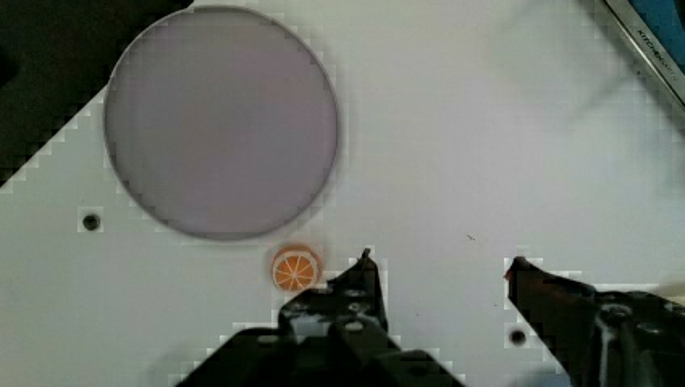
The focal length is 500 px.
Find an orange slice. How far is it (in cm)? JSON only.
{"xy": [294, 268], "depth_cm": 51.0}
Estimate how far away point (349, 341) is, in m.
0.104
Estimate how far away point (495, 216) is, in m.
0.523
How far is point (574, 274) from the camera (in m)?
0.524
